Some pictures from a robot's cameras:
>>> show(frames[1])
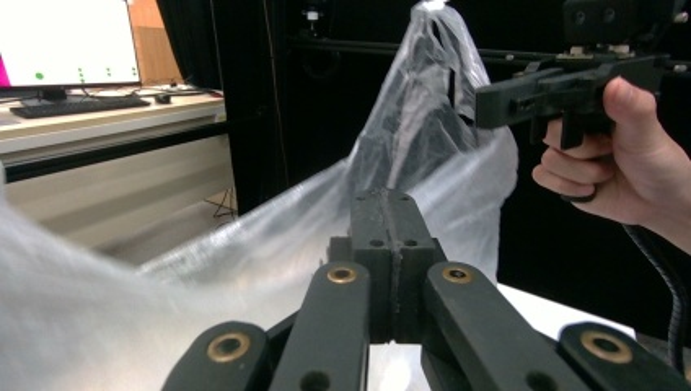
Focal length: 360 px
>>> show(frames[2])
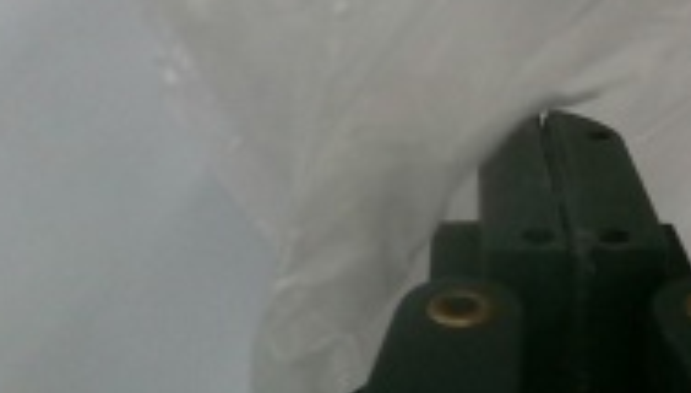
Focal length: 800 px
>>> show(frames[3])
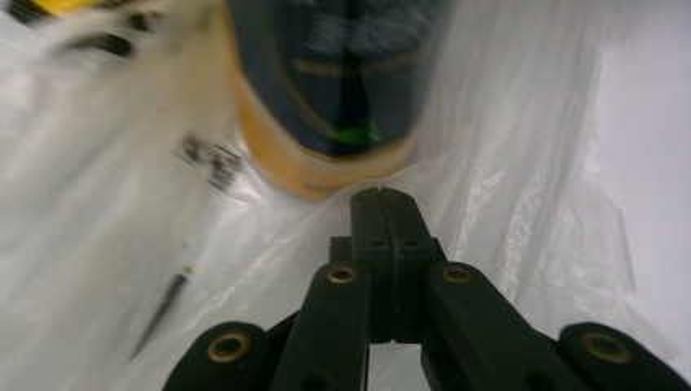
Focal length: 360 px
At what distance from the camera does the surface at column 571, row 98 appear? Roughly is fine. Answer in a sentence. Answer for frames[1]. The distance between the camera and the surface at column 571, row 98 comes out to 8 inches.
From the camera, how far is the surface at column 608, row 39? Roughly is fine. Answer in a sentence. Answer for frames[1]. The surface at column 608, row 39 is at a depth of 9 inches.
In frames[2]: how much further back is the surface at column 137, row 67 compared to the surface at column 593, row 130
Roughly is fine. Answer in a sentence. The surface at column 137, row 67 is more remote from the camera than the surface at column 593, row 130 by 2 inches.
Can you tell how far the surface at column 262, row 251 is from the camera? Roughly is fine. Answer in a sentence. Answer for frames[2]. The distance from the camera to the surface at column 262, row 251 is 5 inches.
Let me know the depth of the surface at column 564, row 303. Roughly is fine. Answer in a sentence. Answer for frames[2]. From the lens, the surface at column 564, row 303 is about 3 inches away.
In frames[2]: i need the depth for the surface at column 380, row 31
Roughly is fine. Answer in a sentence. The depth of the surface at column 380, row 31 is 6 inches.
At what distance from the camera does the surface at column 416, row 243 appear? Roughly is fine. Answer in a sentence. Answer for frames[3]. The surface at column 416, row 243 appears at a camera distance of 3 inches.
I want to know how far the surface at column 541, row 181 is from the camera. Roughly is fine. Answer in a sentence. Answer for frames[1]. Along the camera's viewing axis, the surface at column 541, row 181 is 11 inches out.
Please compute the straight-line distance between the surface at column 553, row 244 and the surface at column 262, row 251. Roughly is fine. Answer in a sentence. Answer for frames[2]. The surface at column 553, row 244 and the surface at column 262, row 251 sit about 3 inches from each other.
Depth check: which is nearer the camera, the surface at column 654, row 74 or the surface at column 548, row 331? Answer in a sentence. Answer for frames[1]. Of the surface at column 654, row 74 and the surface at column 548, row 331, the camera is closer to the surface at column 654, row 74.
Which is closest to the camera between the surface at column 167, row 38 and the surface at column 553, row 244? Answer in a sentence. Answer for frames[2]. Looking at the surface at column 167, row 38 and the surface at column 553, row 244, what sits nearer the lens is the surface at column 553, row 244.
